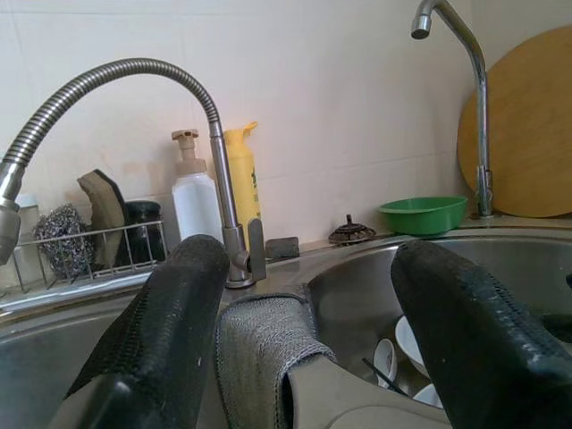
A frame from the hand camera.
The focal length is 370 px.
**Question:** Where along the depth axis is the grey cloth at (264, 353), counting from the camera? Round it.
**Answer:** Depth: 29 cm.

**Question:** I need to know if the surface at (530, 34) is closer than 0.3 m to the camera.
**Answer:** No

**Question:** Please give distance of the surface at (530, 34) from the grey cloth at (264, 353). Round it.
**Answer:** About 66 cm apart.

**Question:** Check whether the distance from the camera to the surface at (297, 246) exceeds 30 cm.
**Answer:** Yes

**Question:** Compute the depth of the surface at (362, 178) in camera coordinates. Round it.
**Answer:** Maybe 64 cm.

